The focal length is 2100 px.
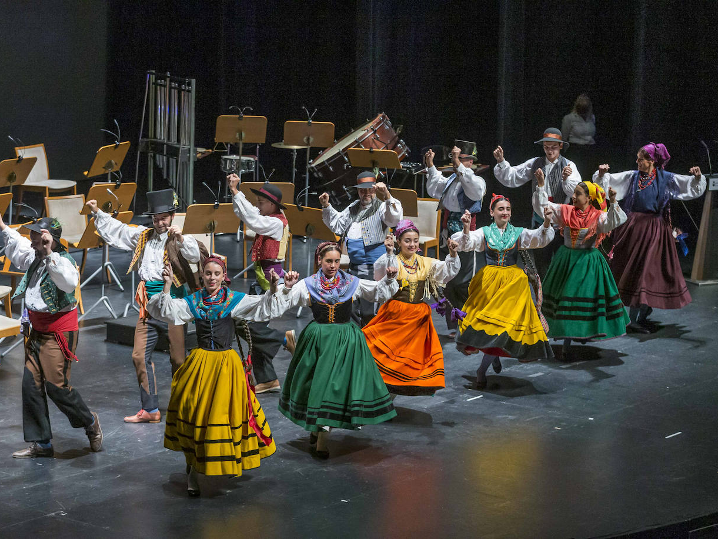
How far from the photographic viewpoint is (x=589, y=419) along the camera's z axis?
1242 cm

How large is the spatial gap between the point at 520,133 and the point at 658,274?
5.46m

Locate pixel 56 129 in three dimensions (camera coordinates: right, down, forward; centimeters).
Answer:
(-377, -174, 2612)

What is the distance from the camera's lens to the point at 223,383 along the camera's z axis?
9.72m

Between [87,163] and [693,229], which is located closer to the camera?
[693,229]

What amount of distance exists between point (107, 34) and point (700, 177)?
1236 cm

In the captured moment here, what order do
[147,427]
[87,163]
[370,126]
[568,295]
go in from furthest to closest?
[87,163] → [370,126] → [568,295] → [147,427]

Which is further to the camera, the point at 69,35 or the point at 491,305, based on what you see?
the point at 69,35

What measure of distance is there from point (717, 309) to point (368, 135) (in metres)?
3.57

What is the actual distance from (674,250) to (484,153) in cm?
662

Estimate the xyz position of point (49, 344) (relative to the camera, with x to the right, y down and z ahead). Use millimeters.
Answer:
(-1573, 381, 10660)

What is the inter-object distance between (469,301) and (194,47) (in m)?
14.2

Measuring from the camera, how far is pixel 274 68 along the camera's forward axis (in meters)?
26.0

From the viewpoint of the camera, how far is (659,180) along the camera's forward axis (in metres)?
15.8

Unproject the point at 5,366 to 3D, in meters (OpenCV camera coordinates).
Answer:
(-2.38, 0.65, 14.12)

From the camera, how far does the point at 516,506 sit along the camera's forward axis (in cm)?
989

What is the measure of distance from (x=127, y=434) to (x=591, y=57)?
410 inches

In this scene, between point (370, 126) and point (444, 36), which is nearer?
point (370, 126)

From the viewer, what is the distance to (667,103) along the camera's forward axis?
20494 millimetres

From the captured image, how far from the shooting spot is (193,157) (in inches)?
728

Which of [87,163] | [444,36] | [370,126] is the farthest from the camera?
[87,163]

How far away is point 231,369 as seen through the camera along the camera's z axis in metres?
9.84

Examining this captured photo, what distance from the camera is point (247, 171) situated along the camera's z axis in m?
20.7
